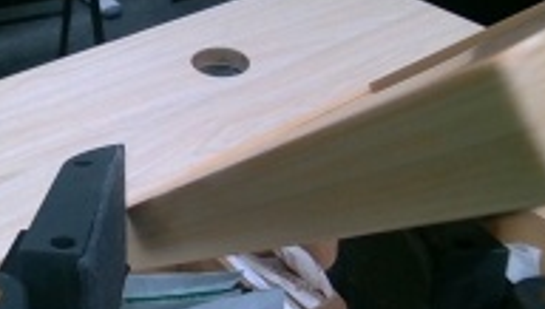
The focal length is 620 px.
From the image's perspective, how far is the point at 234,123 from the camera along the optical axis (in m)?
0.462

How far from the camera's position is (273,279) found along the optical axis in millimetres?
280

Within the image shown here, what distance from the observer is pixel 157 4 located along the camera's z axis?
78.10 inches

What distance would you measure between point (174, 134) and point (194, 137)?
0.015m

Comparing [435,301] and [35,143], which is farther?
[35,143]

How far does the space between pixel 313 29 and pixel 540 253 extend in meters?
0.338

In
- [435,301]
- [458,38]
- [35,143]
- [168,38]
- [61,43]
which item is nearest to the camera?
[435,301]

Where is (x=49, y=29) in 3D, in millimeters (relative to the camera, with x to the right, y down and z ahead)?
(-677, -381, 1804)

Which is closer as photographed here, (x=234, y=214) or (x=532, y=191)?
(x=532, y=191)

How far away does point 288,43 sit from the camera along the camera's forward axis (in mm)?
567

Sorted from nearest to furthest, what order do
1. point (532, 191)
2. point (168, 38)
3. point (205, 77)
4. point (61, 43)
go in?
1. point (532, 191)
2. point (205, 77)
3. point (168, 38)
4. point (61, 43)

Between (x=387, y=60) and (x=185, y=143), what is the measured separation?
0.213 meters

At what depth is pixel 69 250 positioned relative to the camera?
0.231 feet

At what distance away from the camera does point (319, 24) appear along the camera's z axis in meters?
0.603

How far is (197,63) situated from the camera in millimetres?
527

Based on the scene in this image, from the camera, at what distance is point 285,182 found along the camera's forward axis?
7.8cm

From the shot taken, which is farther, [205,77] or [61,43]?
[61,43]

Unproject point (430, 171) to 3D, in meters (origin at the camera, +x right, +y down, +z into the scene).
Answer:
(0.015, 0.002, 0.061)

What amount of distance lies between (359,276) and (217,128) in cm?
36.2

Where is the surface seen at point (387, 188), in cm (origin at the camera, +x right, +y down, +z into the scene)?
(1.2, 0.4, 6.6)

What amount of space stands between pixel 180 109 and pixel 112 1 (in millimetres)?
1551

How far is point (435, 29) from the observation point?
61.5 cm
